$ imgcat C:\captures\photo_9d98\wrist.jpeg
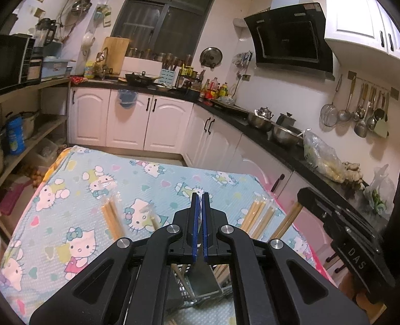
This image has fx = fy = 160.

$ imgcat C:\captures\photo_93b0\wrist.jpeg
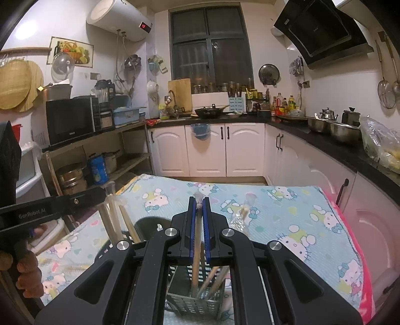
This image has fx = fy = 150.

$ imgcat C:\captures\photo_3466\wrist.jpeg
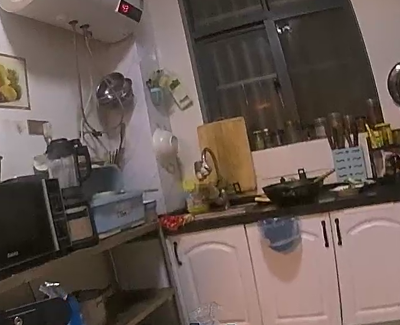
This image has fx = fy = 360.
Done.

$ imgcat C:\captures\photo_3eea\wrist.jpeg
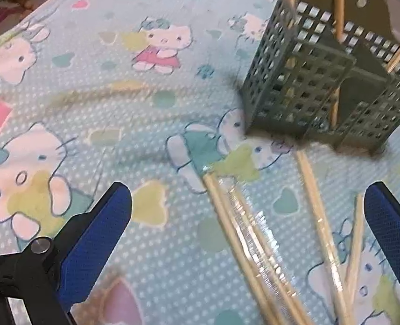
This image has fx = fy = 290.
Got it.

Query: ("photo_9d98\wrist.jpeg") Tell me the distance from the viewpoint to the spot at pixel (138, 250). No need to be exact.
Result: Estimated at 7 cm.
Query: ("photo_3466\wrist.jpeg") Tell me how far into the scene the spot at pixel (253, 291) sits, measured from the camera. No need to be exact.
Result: 169 cm.
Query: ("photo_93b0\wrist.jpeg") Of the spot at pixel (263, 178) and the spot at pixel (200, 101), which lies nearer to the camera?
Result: The spot at pixel (263, 178), I think.
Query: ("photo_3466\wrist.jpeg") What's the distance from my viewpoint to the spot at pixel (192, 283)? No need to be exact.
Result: Maybe 180 cm.
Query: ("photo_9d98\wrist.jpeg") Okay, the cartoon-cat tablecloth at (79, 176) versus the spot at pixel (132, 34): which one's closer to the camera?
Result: The nearer one is the cartoon-cat tablecloth at (79, 176).
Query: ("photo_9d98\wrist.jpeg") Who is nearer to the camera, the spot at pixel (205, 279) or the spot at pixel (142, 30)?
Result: The closer one is the spot at pixel (205, 279).
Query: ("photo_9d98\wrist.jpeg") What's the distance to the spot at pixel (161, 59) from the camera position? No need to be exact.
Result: It's roughly 164 cm from the lens.
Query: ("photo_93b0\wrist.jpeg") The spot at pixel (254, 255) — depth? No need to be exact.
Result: The spot at pixel (254, 255) sits about 6 cm away.
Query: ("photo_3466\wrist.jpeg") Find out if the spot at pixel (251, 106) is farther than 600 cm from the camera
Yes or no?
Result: no
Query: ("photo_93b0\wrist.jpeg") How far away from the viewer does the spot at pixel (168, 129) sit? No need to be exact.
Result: Somewhere near 157 cm.
